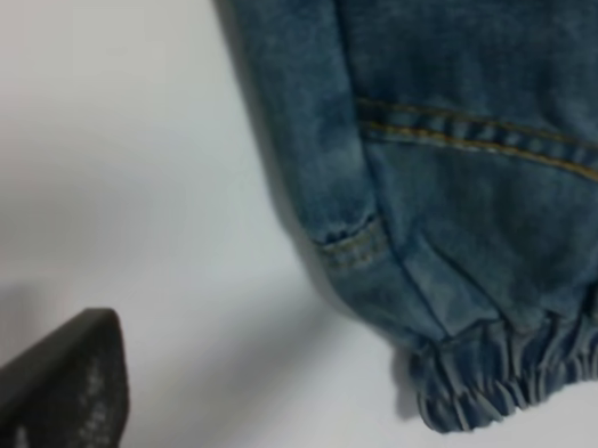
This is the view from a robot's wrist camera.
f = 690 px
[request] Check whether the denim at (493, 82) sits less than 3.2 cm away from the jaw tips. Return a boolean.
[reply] False
